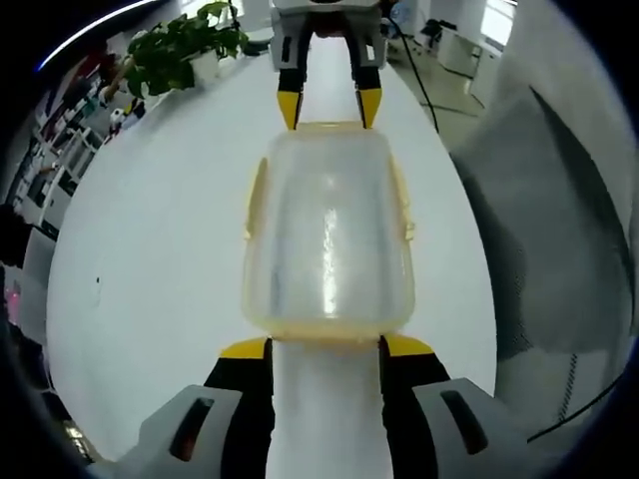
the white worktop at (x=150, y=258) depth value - 21 centimetres
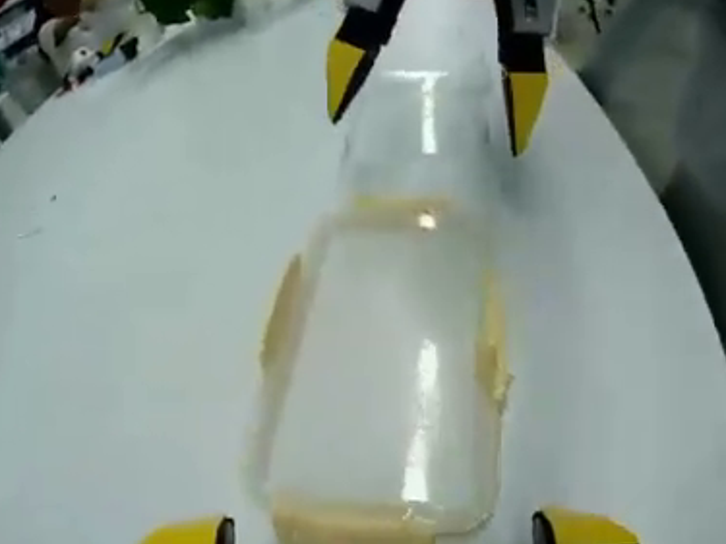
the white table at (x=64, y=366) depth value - 22 centimetres
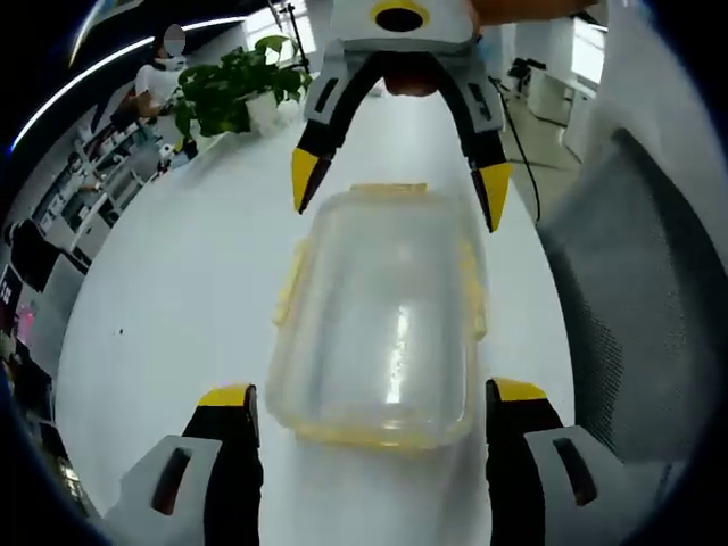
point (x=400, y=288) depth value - 22 centimetres
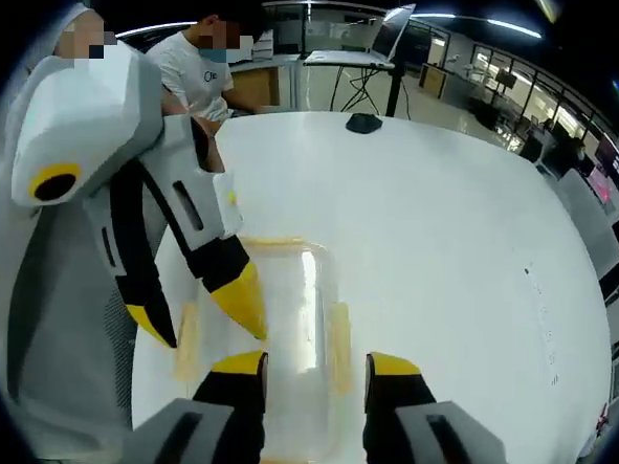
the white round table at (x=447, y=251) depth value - 27 centimetres
